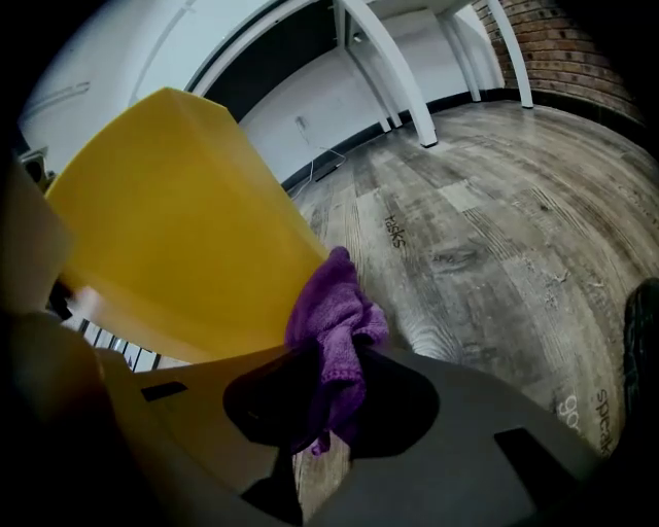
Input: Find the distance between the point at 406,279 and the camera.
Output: about 22.1cm
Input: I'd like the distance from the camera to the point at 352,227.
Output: about 38.2cm
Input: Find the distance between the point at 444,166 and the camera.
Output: about 33.4cm
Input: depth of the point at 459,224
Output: about 21.7cm
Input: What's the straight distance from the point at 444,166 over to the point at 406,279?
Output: about 37.4cm
